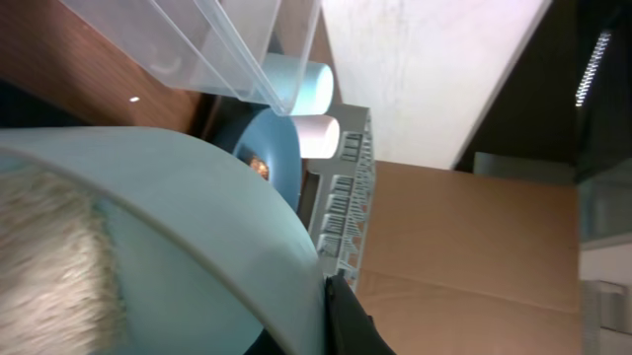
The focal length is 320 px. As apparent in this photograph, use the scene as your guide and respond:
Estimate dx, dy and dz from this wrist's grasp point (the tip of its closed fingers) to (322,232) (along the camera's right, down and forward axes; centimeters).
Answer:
(0.8, 6.8, 50.8)

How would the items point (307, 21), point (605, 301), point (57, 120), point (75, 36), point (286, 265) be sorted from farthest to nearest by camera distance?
point (605, 301)
point (307, 21)
point (75, 36)
point (57, 120)
point (286, 265)

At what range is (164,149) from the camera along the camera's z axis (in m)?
0.077

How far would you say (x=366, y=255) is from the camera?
3.753 feet

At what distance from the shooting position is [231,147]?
0.263m

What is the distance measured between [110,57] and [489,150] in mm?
1096

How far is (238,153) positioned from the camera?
1.154 feet

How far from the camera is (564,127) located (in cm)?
88.1

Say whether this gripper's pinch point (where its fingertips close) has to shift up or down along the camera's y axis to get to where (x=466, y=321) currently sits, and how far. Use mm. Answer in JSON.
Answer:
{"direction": "down", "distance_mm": 420}

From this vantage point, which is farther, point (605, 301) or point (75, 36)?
point (605, 301)

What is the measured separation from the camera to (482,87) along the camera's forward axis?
0.715 metres

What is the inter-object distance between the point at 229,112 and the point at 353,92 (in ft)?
1.835

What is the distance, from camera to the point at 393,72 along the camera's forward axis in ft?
2.331

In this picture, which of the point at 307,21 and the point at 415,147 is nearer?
the point at 307,21

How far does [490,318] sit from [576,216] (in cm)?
43.1

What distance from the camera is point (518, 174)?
110.8 cm

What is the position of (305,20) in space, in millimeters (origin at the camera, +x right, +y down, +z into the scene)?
(-10, -125, 253)

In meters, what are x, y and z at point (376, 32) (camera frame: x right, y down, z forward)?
(0.109, -0.275, 0.602)

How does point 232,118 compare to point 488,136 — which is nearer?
point 232,118

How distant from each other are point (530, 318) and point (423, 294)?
316 mm

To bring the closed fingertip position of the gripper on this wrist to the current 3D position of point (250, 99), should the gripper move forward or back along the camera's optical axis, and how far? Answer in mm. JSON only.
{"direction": "forward", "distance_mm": 123}

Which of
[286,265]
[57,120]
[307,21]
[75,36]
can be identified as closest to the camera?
[286,265]

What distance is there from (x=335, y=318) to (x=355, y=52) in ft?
2.208

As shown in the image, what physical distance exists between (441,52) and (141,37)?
1.927 feet

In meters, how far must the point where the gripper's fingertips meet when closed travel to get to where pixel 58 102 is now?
0.177

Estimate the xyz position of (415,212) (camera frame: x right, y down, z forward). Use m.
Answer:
(0.347, 0.125, 1.153)

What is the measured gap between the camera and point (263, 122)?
0.343m
